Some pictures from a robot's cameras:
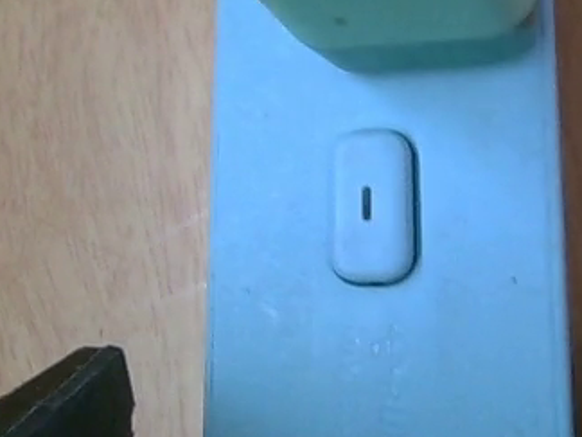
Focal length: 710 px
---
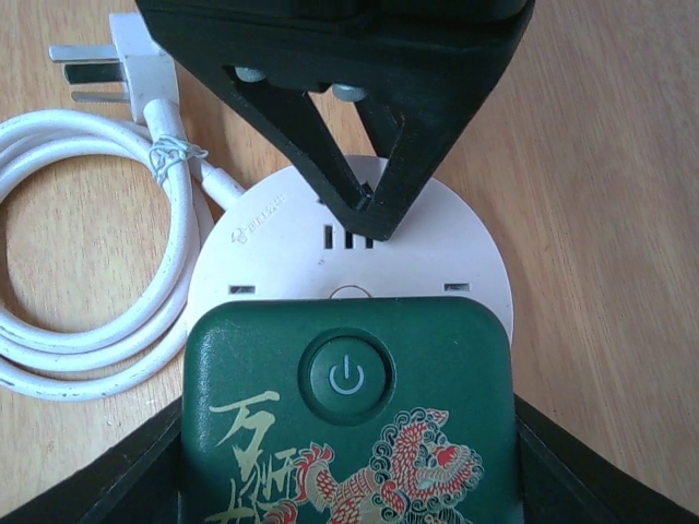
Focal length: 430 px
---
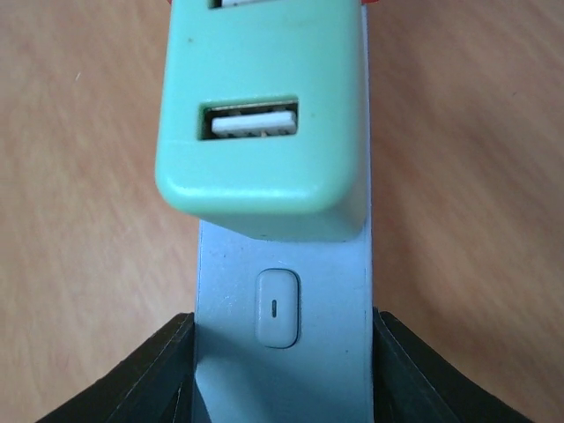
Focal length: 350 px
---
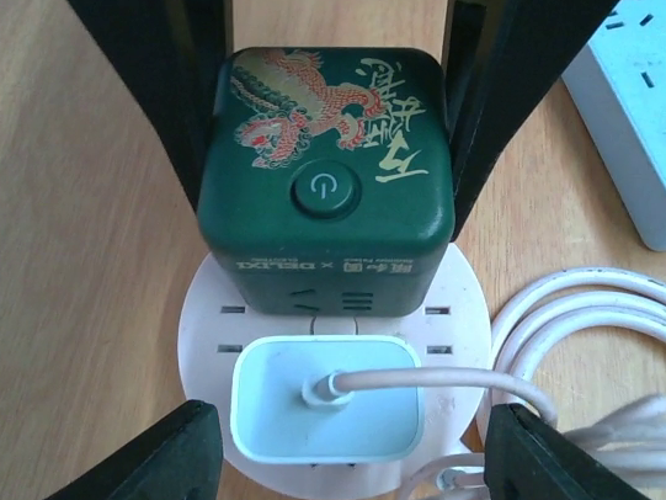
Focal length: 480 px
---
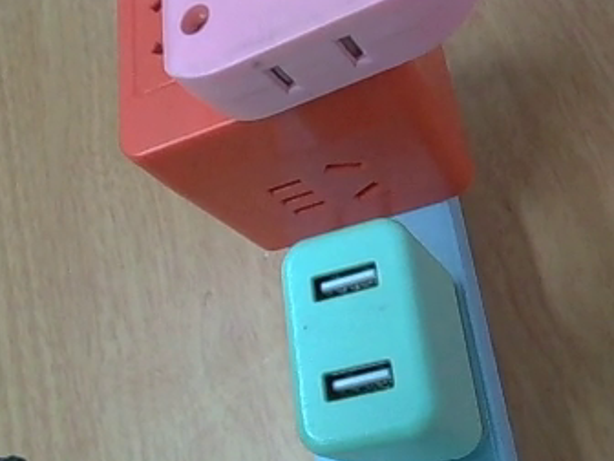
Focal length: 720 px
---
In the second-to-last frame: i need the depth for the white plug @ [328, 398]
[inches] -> 4.0
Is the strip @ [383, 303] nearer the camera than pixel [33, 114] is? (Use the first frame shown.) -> yes
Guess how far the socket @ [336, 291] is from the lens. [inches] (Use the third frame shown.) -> 3.1
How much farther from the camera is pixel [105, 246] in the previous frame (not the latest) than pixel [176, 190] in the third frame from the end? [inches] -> 6.1
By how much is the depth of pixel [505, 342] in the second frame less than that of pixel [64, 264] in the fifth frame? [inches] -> 7.3
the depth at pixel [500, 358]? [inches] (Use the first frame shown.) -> 3.0
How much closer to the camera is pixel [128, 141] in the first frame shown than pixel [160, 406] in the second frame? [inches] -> 1.0
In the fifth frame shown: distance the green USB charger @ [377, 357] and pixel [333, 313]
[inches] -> 0.5
